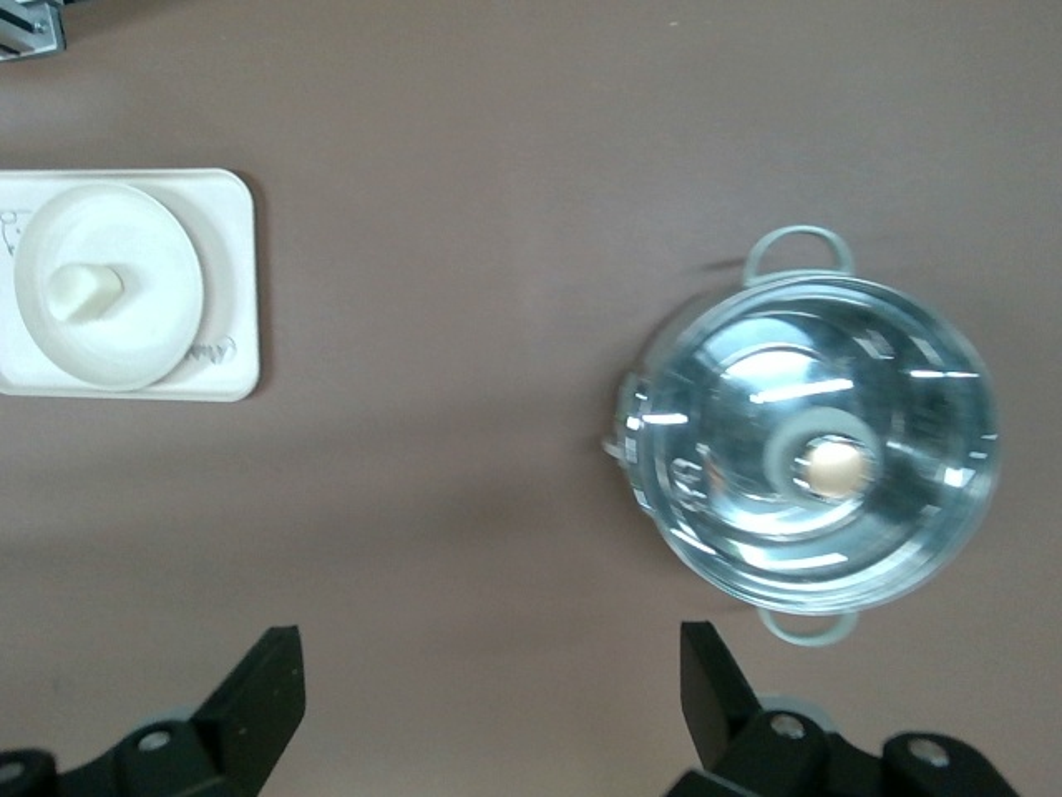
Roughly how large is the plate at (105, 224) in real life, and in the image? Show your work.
Actual span ≈ 20.2 cm
Edges: (58, 196), (161, 377)
Span in pixels = √((161 - 58)² + (377 - 196)²) = 208 px
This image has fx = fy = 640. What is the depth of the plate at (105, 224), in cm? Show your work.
Depth = focal length × actual span / span in pixels = 640 × 20.2 / 208 = 62.2 cm
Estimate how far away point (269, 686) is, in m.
0.13
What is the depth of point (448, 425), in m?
0.61
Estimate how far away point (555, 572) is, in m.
0.62
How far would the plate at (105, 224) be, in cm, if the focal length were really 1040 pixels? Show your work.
Depth = focal length × actual span / span in pixels = 1040 × 20.2 / 208 = 101.0 cm
